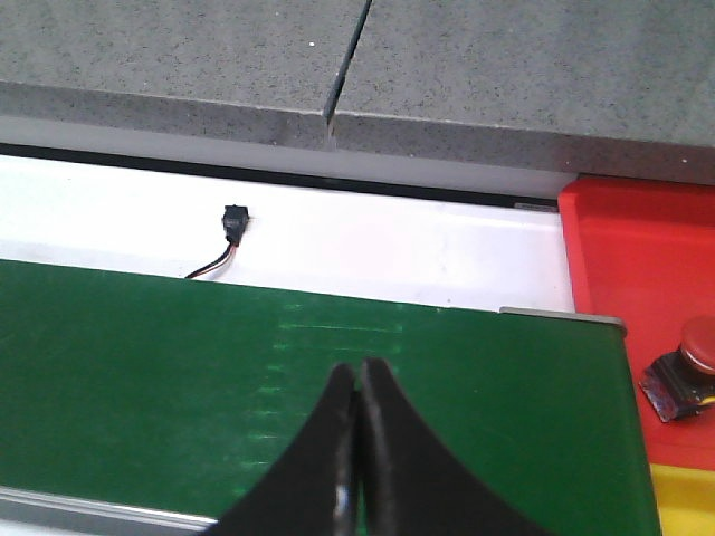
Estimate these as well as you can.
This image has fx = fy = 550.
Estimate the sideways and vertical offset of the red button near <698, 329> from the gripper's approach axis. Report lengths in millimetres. right: 208 millimetres, down: 92 millimetres
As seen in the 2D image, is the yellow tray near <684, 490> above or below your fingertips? below
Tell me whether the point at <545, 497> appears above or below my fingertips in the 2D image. below
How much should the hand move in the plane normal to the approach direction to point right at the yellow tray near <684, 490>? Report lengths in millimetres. right: 195 millimetres, down: 180 millimetres
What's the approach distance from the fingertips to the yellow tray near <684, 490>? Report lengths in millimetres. 167 millimetres
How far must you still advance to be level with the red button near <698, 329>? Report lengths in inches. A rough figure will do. 8 inches
